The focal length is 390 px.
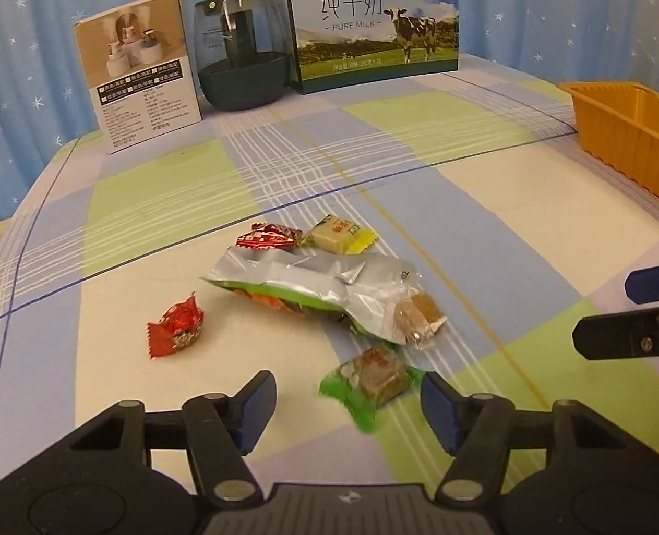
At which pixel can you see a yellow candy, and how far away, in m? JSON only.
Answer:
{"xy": [340, 235], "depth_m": 0.239}

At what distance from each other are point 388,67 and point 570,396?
0.511 m

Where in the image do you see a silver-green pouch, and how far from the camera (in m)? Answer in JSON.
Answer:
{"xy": [318, 288], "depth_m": 0.192}

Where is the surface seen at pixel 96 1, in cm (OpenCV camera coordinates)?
(-48.7, -55.2, 55.2)

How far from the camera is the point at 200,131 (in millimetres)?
428

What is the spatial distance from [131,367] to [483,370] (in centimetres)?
18.1

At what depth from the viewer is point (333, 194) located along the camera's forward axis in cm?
29.0

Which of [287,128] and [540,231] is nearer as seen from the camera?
[540,231]

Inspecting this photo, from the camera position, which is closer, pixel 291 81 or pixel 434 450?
pixel 434 450

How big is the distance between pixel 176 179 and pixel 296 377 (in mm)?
245

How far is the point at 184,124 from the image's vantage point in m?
0.454

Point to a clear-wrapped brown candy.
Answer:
(419, 317)

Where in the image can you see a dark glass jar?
(241, 59)

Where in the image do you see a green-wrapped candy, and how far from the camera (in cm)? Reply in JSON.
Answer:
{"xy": [370, 385], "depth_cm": 15.6}

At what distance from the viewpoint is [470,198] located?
27.5 centimetres

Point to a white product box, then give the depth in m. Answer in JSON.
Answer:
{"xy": [142, 72], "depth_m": 0.392}

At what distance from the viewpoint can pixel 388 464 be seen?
0.464 feet

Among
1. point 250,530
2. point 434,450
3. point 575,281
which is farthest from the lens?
point 575,281

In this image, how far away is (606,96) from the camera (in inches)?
13.01

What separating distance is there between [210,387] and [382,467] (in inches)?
3.52

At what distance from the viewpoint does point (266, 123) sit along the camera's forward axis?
420 millimetres

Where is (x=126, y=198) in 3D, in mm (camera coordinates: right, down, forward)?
(-190, -65, 326)

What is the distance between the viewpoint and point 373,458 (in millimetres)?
144
